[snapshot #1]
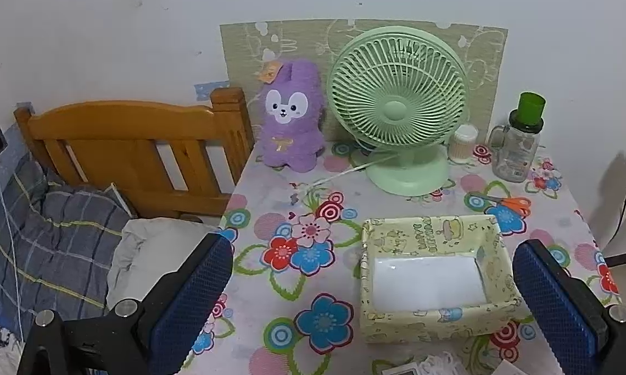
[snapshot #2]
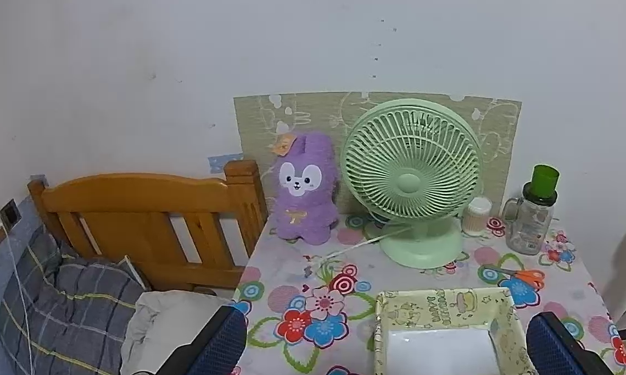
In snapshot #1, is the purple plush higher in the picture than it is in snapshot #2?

yes

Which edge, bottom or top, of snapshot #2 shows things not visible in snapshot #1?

top

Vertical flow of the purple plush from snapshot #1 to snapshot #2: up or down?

down

